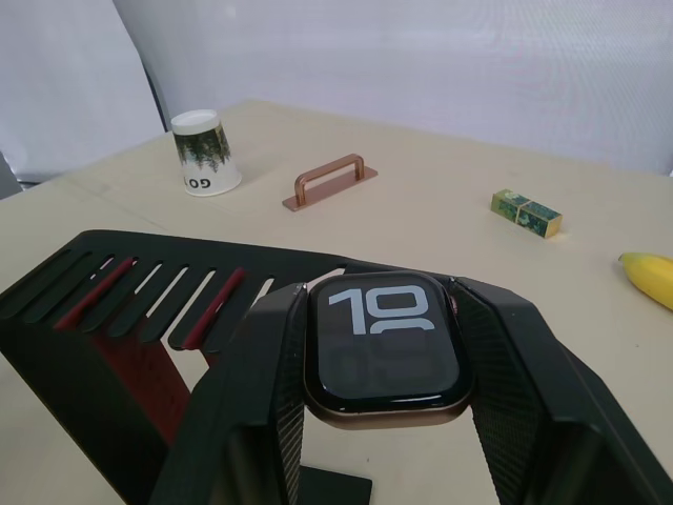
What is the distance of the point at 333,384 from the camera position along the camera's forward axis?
0.079 m

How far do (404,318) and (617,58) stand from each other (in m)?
0.680

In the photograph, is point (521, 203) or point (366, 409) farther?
point (521, 203)

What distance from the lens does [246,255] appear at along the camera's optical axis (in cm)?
13.3

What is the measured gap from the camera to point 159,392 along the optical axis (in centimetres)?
15.4

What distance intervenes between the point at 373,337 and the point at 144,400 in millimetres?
105

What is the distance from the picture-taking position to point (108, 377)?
0.136m

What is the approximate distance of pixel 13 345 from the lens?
128mm

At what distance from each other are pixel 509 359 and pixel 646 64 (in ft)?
2.259

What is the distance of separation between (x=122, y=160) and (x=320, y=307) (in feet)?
2.207

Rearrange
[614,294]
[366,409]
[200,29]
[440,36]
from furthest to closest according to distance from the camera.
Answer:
[200,29]
[440,36]
[614,294]
[366,409]

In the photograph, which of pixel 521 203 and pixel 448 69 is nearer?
pixel 521 203

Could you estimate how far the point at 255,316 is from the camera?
3.08 inches

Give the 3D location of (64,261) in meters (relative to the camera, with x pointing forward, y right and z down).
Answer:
(0.139, -0.093, 0.004)

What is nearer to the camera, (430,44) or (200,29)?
(430,44)

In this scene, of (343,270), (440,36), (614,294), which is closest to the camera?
(343,270)

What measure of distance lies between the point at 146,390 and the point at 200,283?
52 millimetres

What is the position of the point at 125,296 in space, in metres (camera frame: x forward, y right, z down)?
(0.127, -0.065, 0.015)

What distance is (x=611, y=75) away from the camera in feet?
1.934

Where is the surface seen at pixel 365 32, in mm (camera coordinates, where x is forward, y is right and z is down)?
(780, 53, -410)

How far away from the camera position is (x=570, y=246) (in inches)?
15.46

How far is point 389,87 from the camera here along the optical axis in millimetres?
809

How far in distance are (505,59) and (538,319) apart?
70.9cm
